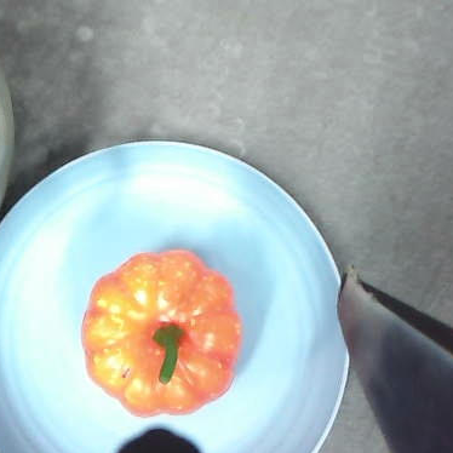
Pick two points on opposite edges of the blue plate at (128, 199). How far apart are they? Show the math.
Physical span ~ 15.5 cm
Edge pixels: (154, 142), (154, 426)
Span in the image = 426 - 142 = 284 px
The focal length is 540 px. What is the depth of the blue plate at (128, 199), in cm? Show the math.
Distance from the camera = focal length * physical span / span in the image = 540 * 15.5 / 284 = 29.5 cm
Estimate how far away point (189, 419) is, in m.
0.29
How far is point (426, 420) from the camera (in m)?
0.10
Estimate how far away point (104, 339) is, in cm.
25.0
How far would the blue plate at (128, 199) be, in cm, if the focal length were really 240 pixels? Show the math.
Distance from the camera = focal length * physical span / span in the image = 240 * 15.5 / 284 = 13.1 cm
